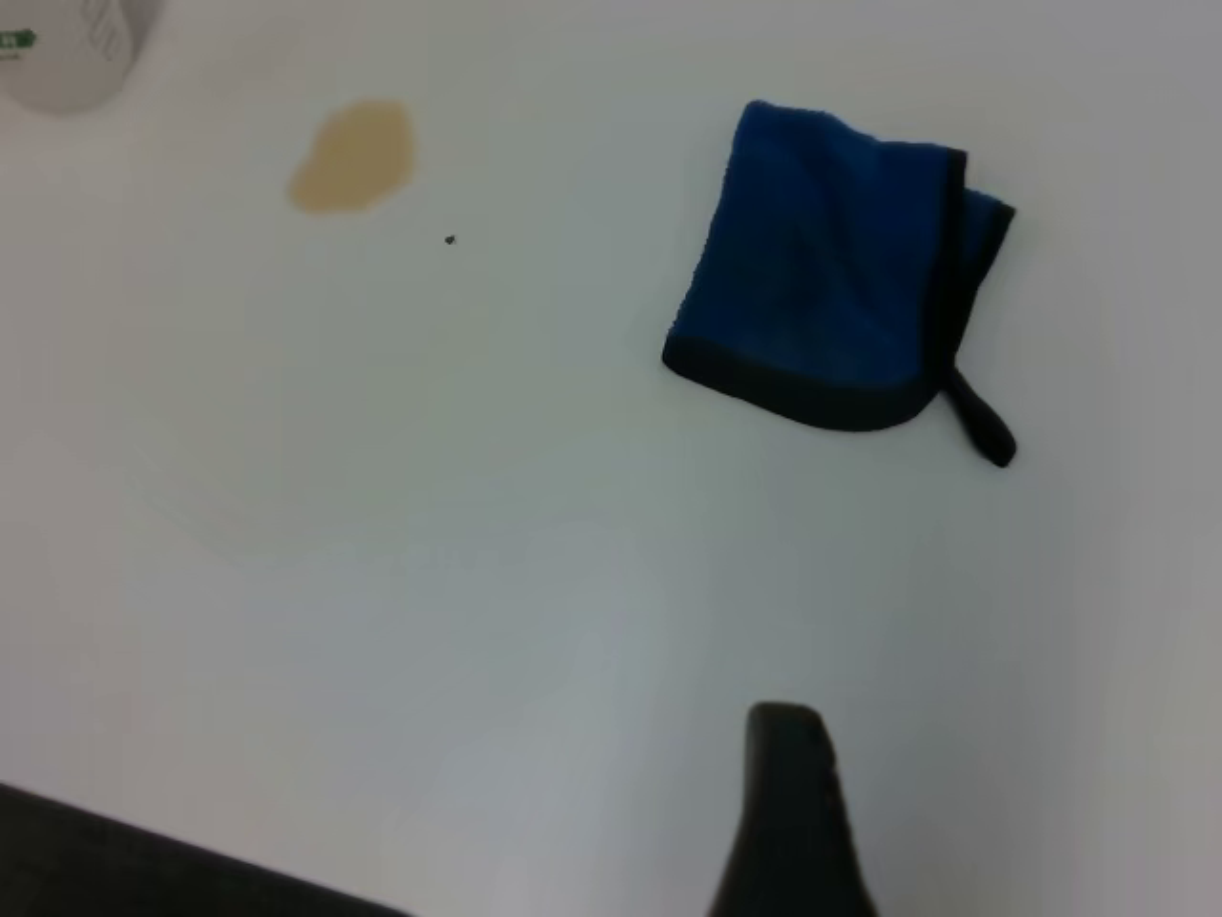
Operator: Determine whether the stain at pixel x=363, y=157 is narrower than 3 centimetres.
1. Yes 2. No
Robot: 2. No
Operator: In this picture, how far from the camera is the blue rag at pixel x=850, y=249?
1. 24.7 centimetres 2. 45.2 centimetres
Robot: 2. 45.2 centimetres
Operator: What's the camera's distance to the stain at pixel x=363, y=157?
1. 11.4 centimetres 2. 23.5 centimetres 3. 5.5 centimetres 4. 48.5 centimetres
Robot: 4. 48.5 centimetres
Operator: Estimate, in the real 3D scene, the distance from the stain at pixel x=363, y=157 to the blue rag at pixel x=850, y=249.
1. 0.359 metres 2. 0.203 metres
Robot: 2. 0.203 metres
